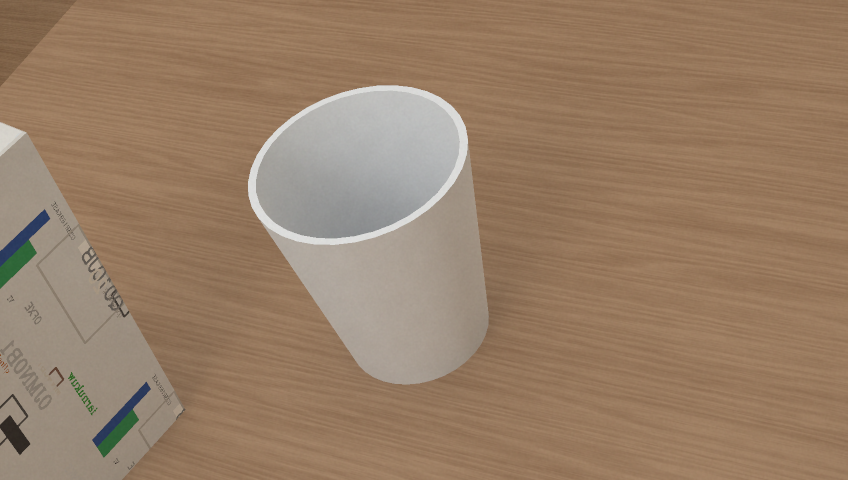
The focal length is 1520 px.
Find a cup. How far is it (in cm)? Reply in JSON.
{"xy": [368, 183], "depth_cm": 59.8}
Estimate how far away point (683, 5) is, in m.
0.712
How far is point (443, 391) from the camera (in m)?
0.585
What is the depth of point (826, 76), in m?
0.655
